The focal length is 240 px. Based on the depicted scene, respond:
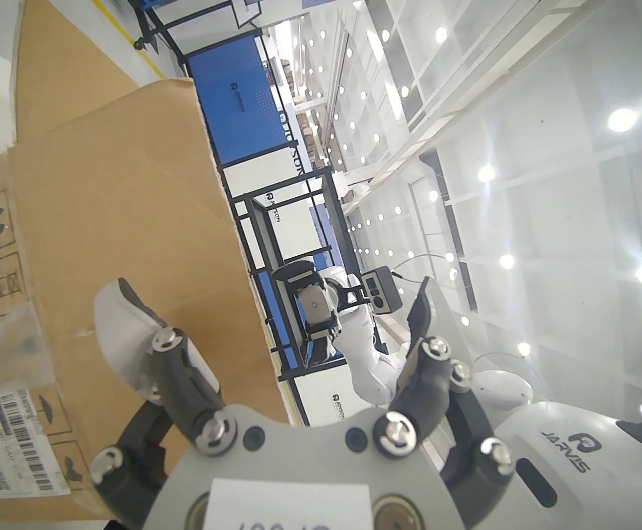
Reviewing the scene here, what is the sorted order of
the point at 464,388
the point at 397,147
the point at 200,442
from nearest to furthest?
the point at 200,442
the point at 464,388
the point at 397,147

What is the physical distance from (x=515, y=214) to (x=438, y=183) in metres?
1.536

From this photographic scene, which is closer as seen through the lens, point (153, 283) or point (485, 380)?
point (153, 283)

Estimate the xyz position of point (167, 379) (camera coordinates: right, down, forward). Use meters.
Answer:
(-0.039, 0.030, 0.065)

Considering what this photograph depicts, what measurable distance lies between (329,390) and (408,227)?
4.114m

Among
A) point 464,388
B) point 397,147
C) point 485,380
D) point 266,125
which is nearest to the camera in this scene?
point 464,388

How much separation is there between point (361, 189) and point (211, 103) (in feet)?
13.070

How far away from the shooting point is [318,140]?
5.262 meters

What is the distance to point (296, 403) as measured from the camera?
11.431ft

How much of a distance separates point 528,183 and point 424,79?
2465 millimetres

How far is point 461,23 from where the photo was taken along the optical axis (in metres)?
3.182

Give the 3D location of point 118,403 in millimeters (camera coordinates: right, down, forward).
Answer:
(-113, 80, 137)

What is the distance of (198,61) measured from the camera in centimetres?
285.1

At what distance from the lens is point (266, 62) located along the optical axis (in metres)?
2.889

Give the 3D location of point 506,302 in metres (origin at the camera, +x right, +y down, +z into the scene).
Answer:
(3.540, 0.590, 4.098)

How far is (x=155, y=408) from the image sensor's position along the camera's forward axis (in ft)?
0.270

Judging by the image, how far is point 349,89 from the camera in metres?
4.731

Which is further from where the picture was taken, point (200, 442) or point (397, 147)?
point (397, 147)

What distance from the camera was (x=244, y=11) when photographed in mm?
2164

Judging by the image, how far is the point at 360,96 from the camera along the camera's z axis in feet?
15.751

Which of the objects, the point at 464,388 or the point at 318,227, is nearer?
the point at 464,388

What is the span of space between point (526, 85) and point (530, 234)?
7.031ft

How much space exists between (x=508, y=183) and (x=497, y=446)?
16.266ft
